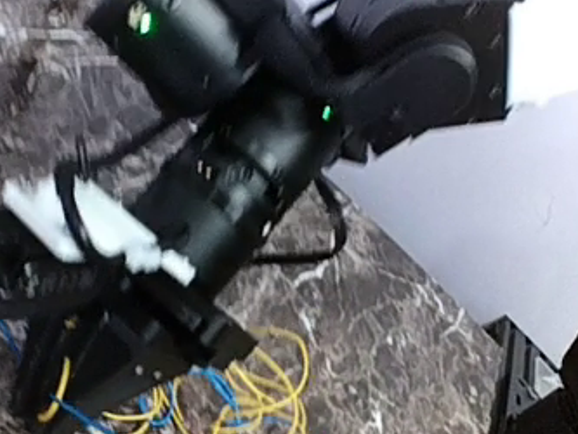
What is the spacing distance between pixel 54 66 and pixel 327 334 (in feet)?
1.042

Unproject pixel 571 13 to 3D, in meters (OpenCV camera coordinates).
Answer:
(0.118, -0.085, 0.219)

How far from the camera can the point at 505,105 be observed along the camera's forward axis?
237mm

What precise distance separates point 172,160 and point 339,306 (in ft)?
0.872

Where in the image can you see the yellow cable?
[295,393]

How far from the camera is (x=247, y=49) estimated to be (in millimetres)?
227

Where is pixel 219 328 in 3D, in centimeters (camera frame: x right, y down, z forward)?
(-2.6, 4.3, 22.4)

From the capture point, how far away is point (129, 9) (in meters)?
0.208

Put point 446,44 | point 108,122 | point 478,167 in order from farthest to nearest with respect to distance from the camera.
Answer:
point 478,167 > point 108,122 > point 446,44

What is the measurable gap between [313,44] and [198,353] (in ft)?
0.427

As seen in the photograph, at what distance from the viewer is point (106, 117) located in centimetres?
46.9

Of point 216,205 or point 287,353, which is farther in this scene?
point 287,353

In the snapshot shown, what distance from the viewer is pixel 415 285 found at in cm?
59.8

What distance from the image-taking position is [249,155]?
0.803 feet

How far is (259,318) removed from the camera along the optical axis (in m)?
0.415

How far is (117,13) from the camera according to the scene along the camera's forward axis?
20.8 centimetres

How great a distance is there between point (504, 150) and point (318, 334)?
0.336m

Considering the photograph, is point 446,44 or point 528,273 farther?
point 528,273
